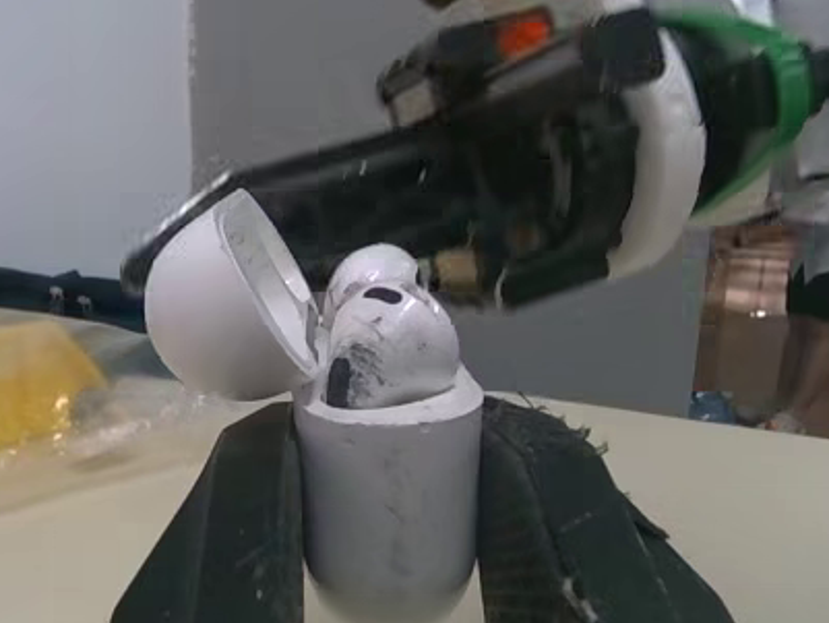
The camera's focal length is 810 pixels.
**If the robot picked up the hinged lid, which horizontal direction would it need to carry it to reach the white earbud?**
Right

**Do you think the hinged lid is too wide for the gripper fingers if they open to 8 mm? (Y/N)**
Y

